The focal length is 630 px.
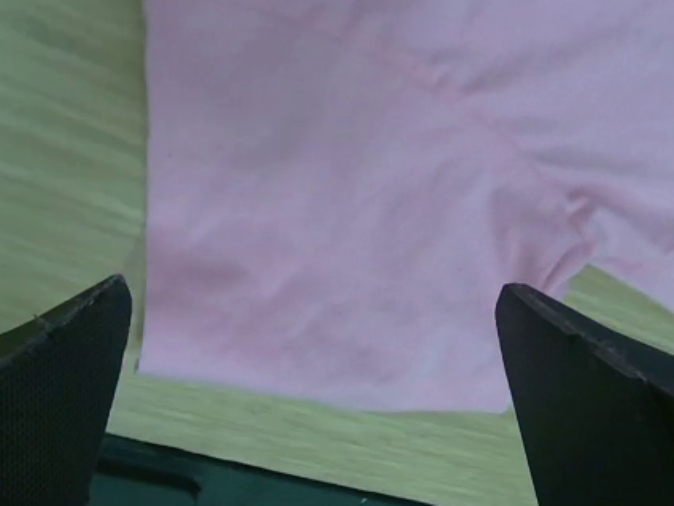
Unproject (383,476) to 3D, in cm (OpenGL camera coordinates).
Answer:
(2.4, -11.3, -32.3)

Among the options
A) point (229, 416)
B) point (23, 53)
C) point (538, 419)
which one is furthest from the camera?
point (229, 416)

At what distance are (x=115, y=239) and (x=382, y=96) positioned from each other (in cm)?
11.9

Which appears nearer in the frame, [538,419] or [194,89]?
[538,419]

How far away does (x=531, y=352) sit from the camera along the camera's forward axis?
5.11 inches

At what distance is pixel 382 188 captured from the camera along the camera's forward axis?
0.260m

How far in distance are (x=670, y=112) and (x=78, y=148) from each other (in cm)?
25.1

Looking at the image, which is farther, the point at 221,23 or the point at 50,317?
the point at 221,23

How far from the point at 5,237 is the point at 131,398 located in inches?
3.42

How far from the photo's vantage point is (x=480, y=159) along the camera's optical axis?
265mm

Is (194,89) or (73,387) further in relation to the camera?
(194,89)

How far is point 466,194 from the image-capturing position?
270mm

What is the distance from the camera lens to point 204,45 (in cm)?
22.2

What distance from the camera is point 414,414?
1.023 ft

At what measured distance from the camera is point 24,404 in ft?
0.319

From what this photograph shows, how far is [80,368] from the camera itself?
120 mm

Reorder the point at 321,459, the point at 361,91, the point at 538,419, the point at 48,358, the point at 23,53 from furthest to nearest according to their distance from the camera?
the point at 321,459, the point at 361,91, the point at 23,53, the point at 538,419, the point at 48,358

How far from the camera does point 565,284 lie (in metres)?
0.299

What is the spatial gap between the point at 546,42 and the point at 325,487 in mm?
232

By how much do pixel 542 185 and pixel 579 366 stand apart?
0.184 m

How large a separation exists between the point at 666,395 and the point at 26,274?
0.749ft

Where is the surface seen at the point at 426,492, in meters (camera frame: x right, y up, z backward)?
(0.047, -0.126, -0.335)

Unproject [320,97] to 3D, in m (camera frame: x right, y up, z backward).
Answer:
(-0.006, 0.060, -0.239)
